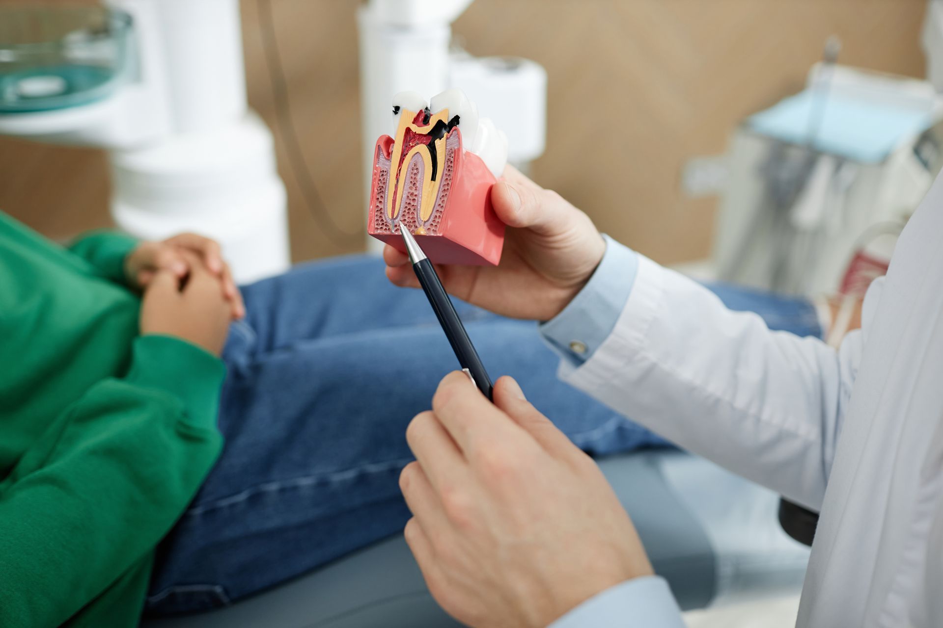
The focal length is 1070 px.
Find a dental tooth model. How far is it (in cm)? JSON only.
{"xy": [438, 180], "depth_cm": 68.5}
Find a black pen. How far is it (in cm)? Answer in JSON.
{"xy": [447, 314], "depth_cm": 64.5}
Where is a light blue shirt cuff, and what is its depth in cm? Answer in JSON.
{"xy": [594, 306], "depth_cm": 78.8}
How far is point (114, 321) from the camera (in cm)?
97.9
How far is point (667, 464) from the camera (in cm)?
98.5
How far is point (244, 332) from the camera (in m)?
1.027
